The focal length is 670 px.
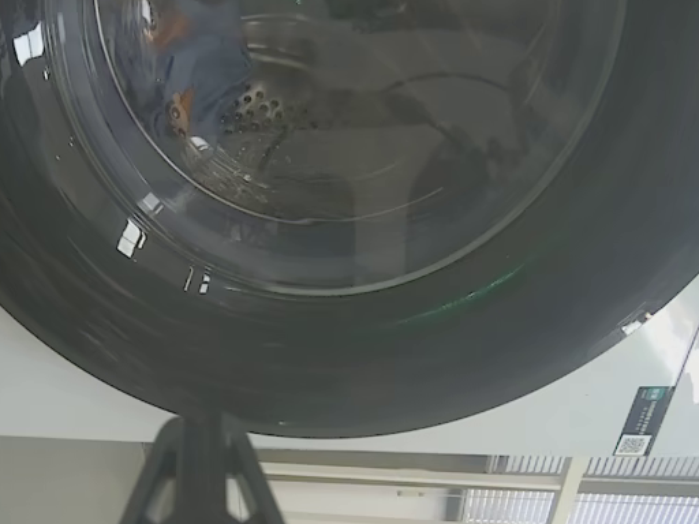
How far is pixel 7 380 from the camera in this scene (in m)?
0.464

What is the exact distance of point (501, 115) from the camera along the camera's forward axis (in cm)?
38.5

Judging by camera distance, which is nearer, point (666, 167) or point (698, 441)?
point (666, 167)

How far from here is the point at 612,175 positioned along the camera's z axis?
377 mm

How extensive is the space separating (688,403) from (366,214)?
0.257 meters

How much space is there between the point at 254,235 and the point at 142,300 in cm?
8.3

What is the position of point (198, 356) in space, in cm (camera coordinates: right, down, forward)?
(-9.4, 6.0, 41.1)

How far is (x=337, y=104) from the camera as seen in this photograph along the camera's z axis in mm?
401

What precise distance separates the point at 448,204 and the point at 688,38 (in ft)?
0.444

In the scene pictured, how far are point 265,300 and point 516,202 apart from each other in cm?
15.4

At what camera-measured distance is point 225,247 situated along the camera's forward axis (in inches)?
16.80

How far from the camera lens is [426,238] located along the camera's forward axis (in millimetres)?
413

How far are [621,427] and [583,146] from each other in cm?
21.8

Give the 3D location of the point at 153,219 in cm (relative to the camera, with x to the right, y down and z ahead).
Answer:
(-12.2, -2.7, 41.0)

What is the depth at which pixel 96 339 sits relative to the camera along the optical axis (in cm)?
39.2

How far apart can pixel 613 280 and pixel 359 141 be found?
158 millimetres

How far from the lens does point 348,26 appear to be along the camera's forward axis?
385 millimetres

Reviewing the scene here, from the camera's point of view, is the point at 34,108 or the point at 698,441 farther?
the point at 698,441

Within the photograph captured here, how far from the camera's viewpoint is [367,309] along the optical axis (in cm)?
41.7

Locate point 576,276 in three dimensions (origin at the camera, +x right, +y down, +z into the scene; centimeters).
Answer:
(12.3, 0.9, 39.6)
